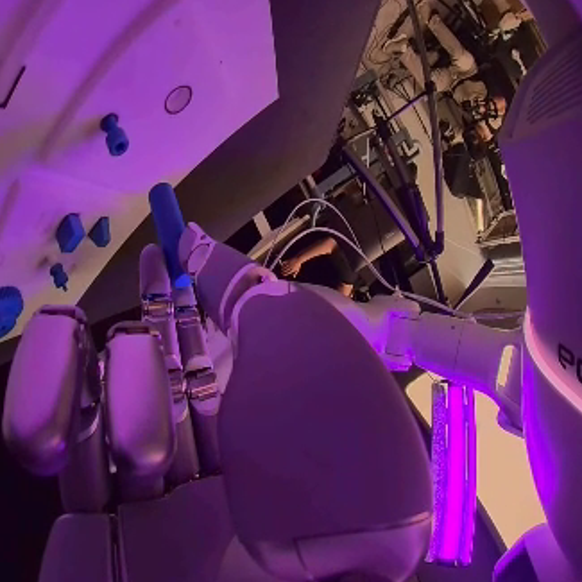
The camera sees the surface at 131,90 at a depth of 0.10 m.
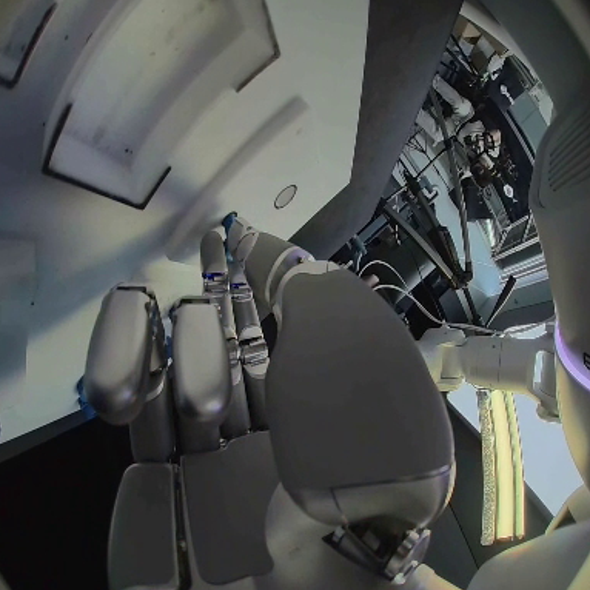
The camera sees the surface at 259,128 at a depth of 0.10 m.
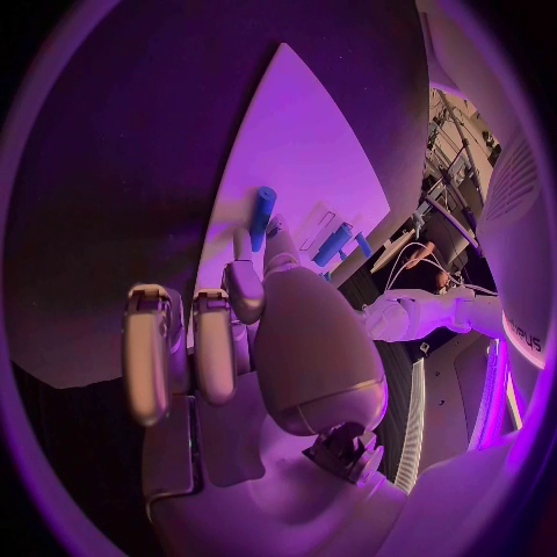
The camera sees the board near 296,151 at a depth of 0.10 m.
